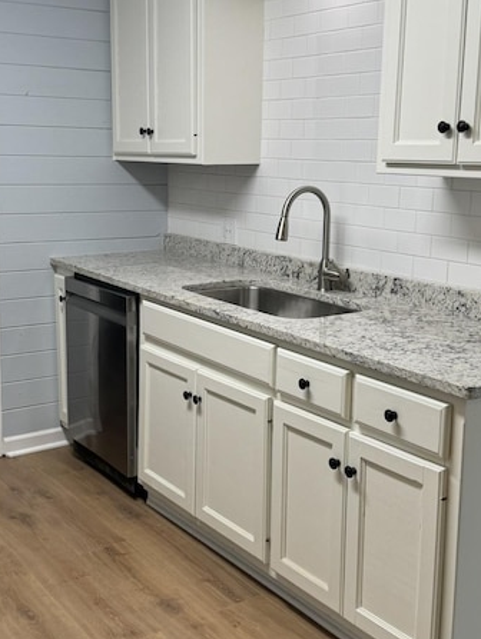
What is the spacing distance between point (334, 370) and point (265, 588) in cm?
91

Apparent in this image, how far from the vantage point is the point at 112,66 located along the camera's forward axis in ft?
13.0

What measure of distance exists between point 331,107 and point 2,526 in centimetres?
205

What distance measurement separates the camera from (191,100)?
350cm

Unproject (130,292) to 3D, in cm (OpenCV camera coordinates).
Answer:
(-44, -11, 338)

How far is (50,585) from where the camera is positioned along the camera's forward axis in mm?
2876

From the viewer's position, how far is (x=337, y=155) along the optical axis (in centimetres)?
323

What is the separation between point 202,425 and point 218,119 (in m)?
1.28

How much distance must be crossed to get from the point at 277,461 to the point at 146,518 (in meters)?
0.95

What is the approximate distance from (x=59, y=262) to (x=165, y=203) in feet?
2.19

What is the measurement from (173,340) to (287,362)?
68 cm

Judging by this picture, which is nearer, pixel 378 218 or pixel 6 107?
pixel 378 218

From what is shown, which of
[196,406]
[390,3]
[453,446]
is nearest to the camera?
[453,446]

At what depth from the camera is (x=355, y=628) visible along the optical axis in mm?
2482

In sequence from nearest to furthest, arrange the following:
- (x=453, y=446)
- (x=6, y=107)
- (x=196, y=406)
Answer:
(x=453, y=446)
(x=196, y=406)
(x=6, y=107)

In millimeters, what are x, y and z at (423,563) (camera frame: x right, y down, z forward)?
(453, 610, 2162)

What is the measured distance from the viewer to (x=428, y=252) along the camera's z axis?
2886 mm

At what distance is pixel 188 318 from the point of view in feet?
9.95

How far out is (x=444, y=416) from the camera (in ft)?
6.73

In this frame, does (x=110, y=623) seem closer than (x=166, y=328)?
Yes

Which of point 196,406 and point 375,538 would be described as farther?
point 196,406

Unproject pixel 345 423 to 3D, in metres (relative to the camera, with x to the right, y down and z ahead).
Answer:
(0.29, 0.29, 2.37)

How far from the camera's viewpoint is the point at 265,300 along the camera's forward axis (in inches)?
134
